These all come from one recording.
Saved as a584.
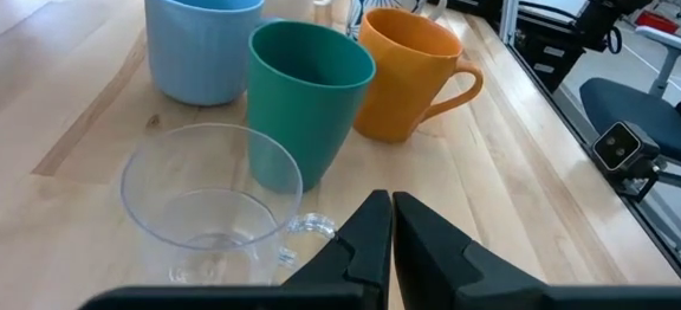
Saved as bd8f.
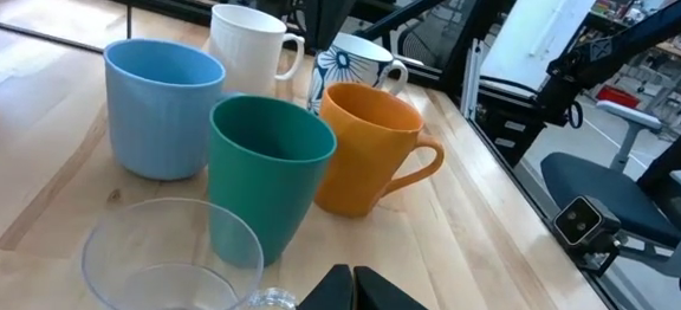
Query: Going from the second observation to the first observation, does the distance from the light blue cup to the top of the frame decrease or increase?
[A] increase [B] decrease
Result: [B]
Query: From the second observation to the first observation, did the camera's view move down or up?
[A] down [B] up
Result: [A]
